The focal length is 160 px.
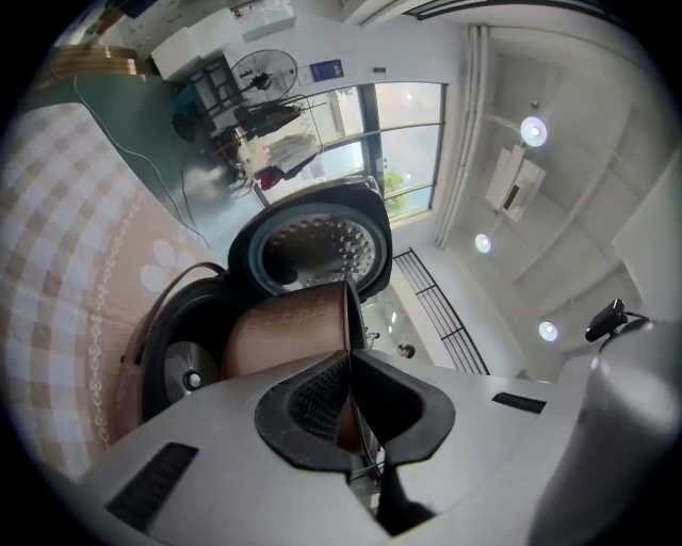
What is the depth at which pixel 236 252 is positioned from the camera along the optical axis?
19.7 centimetres

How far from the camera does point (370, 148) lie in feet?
9.025

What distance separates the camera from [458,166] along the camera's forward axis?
306.5 cm

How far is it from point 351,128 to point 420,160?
1.903 m

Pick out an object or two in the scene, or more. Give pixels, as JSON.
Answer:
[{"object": "copper-coloured pot wall", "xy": [293, 333]}]

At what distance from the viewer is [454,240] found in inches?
207.61

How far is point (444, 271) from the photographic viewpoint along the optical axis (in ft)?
15.930

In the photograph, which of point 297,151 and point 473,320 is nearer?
point 297,151

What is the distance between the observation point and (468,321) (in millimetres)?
3918

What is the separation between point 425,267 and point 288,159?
483.8 cm

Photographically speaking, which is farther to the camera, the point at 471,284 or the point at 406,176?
the point at 471,284

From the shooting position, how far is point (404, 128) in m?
2.528

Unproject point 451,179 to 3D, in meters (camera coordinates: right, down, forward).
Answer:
(2.763, -2.469, 3.508)

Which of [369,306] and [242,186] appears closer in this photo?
[242,186]

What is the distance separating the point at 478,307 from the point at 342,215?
5625 millimetres

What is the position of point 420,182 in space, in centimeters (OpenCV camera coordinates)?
(194.9, -238.9, 376.7)

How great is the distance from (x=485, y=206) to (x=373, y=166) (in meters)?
3.571

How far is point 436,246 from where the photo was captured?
5.374 metres
